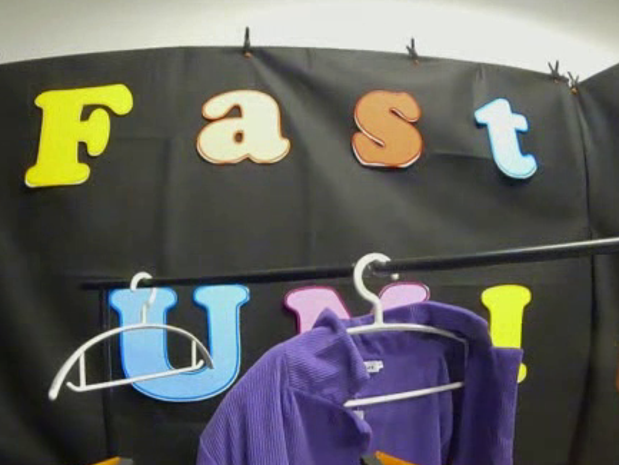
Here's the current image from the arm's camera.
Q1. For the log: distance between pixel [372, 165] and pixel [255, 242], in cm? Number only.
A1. 35

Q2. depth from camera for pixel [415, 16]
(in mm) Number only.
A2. 1521

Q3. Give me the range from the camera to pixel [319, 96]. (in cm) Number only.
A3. 113

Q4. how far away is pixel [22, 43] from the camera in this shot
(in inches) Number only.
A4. 55

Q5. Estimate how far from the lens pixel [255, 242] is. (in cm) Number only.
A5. 104

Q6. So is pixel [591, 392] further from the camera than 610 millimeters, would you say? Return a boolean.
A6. true

